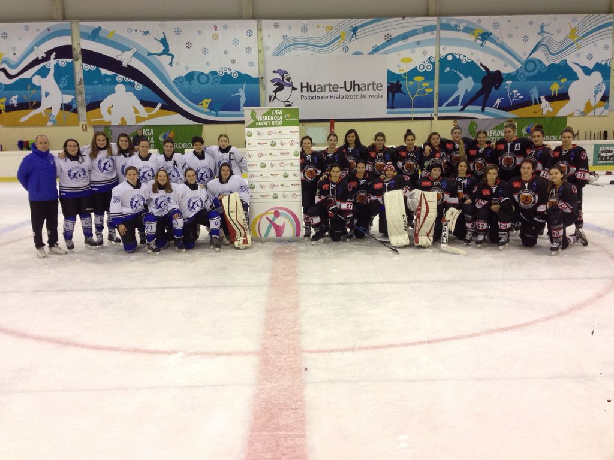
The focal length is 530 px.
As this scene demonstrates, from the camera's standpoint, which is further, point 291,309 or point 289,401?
point 291,309

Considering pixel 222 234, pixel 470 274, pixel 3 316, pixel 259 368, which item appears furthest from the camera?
pixel 222 234

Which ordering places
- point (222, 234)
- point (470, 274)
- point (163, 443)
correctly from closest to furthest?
point (163, 443), point (470, 274), point (222, 234)

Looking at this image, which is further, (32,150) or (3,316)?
(32,150)

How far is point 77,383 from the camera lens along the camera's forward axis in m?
2.74

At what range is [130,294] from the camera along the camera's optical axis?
14.0 ft

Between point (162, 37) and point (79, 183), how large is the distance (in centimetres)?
855

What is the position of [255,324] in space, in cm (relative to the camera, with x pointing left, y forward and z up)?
(35, 354, -64)

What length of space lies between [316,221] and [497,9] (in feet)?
34.2

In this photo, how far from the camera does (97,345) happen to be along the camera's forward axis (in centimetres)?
324

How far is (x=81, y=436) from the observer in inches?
88.7

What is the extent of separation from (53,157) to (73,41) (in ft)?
29.4

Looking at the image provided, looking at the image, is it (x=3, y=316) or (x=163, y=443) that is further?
(x=3, y=316)

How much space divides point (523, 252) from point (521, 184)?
695mm

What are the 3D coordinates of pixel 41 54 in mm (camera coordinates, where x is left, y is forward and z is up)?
(6563, 13008, 4353)

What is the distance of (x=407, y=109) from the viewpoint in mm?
13406

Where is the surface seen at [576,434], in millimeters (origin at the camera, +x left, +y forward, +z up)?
(-1125, 2195, -855)

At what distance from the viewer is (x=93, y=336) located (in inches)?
134

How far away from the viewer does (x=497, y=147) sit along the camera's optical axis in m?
6.01

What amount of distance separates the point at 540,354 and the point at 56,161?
5047mm

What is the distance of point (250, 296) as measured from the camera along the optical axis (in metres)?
4.16

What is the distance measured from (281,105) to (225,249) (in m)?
8.39

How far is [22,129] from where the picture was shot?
522 inches
